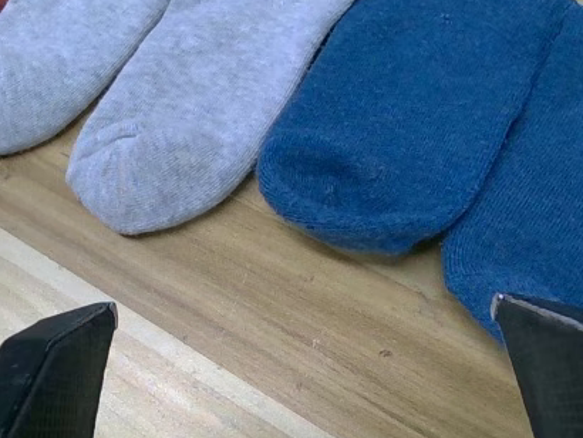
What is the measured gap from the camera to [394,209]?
21.1 centimetres

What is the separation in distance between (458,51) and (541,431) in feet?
0.587

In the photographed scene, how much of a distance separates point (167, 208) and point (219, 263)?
33 millimetres

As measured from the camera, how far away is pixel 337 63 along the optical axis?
0.760 ft

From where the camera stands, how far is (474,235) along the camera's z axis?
0.203 meters

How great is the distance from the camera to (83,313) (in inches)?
3.51

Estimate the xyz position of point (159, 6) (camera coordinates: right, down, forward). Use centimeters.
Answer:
(-6.4, -10.3, 27.4)

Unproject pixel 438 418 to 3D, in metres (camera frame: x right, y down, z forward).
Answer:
(0.050, 0.068, 0.190)

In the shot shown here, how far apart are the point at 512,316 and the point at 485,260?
10.6 centimetres

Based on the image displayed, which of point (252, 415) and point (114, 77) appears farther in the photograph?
point (114, 77)

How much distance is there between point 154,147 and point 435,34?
0.126 meters

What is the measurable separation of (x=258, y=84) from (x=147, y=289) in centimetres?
9.7

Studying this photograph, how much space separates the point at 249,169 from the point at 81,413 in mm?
161

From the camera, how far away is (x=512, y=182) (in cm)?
20.6

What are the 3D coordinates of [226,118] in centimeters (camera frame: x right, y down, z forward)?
(-2.7, -4.2, 23.7)

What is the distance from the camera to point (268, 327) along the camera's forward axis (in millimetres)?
210

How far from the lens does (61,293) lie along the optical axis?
0.223 meters

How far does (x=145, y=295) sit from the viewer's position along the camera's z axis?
0.720 feet

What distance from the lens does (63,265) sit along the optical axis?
0.229 m
